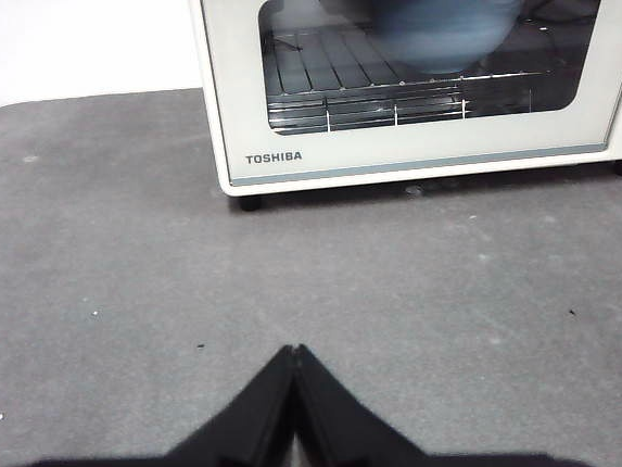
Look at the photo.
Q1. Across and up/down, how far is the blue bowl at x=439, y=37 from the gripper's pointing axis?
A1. 9.5cm to the right, 9.5cm up

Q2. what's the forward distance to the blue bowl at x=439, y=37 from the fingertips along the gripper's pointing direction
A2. Approx. 25.5cm

